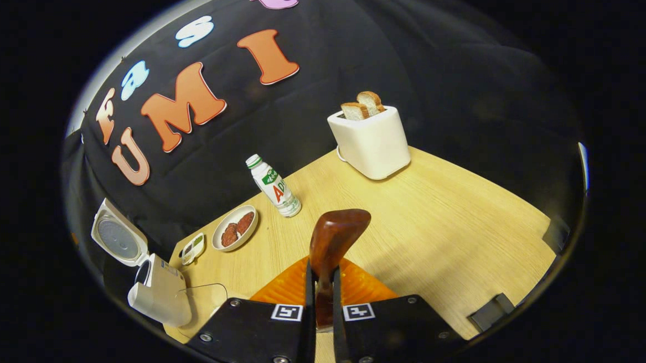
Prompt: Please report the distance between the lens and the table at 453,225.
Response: 0.228m.

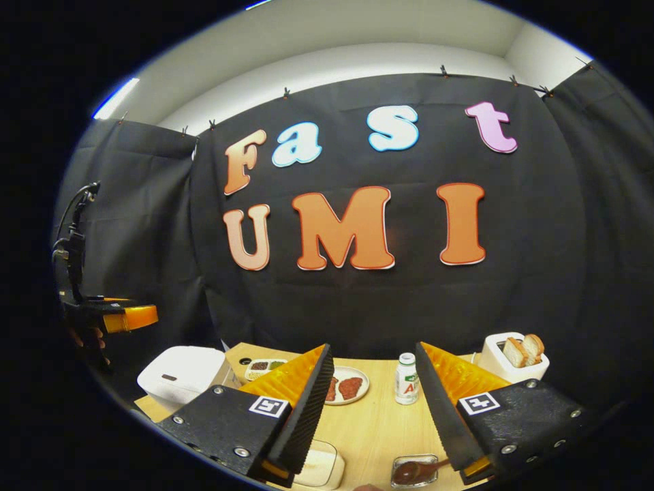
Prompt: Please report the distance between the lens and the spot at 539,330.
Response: 0.472m.

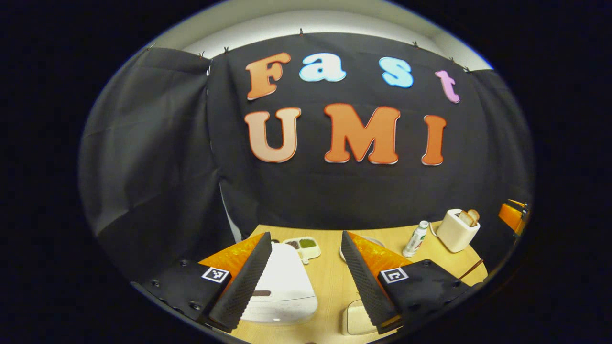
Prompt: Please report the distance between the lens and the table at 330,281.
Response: 0.397m.

